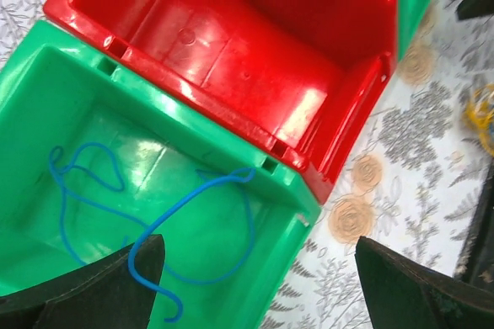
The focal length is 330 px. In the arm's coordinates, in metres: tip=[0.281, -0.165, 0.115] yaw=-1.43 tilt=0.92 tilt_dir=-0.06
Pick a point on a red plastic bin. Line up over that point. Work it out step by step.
Red plastic bin: pixel (289, 73)
Spot straight below the gripper: (229, 231)
Gap right in the image ~ 0.045 m
Gap up in the image ~ 0.119 m
Image right, in the arm's axes = (cos(yaw), sin(yaw)) = (cos(-1.43), sin(-1.43)) = (0.140, -0.990)
Image up, in the arm's axes = (-sin(yaw), cos(yaw)) = (0.990, 0.140)
Move = gap right * image right + gap up * image up = 0.045 * (0.140, -0.990) + 0.119 * (0.990, 0.140) = (0.124, -0.028) m
New position = tip + move = (0.281, -0.165) + (0.124, -0.028) = (0.405, -0.193) m
Length of the move = sqrt(0.124**2 + (-0.028)**2) = 0.127 m
Lined up before moving (within 0.02 m)? 0.127 >= 0.02, so no
